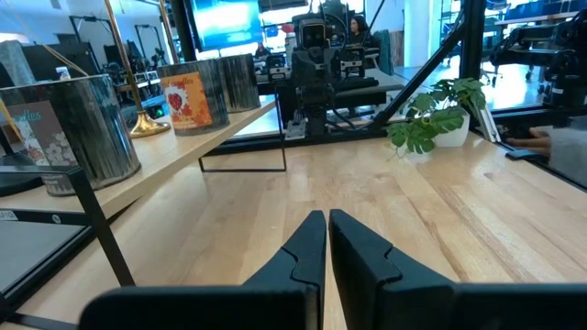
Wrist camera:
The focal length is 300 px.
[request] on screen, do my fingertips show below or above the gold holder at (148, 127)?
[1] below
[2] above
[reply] 1
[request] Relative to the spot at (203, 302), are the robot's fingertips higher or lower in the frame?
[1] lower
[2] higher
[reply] 2
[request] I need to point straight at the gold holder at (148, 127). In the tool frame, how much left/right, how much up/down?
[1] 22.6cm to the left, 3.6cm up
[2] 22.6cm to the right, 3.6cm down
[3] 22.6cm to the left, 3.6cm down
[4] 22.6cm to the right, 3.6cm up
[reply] 3
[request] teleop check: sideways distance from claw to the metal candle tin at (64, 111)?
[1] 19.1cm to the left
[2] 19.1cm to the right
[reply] 1
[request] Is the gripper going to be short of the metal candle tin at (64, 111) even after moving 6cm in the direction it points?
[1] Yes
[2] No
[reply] 1
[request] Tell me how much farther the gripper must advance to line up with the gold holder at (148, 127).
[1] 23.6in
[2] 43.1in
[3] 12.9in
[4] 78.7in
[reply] 3
